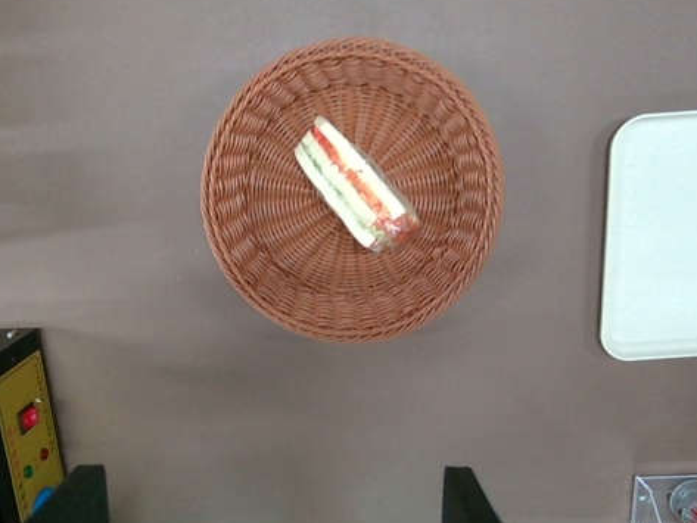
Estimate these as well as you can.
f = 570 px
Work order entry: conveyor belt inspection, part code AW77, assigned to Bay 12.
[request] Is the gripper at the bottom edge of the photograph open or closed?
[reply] Open
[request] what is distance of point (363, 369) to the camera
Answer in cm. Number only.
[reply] 65.3
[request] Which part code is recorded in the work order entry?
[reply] AW77
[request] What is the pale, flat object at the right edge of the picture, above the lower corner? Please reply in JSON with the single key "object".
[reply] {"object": "white rectangular tray with rounded corners"}
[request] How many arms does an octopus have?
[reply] An octopus has eight arms.
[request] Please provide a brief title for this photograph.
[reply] Wrapped Sandwich in a Woven Basket
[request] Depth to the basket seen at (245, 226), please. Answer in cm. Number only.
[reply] 59.6
